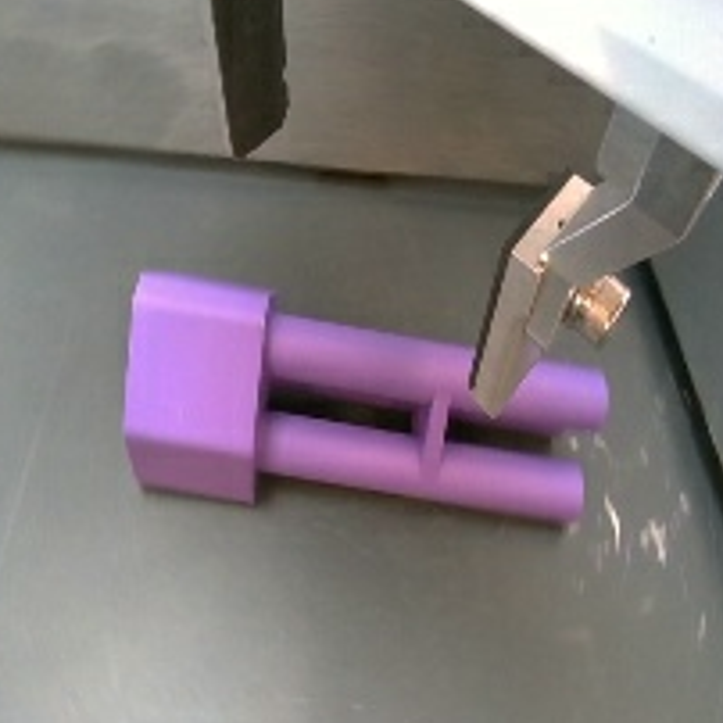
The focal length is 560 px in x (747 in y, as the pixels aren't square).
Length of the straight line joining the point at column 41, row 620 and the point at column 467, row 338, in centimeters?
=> Estimated: 17.3 cm.
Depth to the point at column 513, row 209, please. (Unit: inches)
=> Approximately 11.0 in.
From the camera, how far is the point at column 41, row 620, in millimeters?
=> The point at column 41, row 620 sits about 167 mm away.
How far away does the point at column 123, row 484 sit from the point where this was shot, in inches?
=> The camera is 7.5 in from the point at column 123, row 484.
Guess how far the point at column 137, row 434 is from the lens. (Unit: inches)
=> About 6.7 in.
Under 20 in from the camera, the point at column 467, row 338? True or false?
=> True
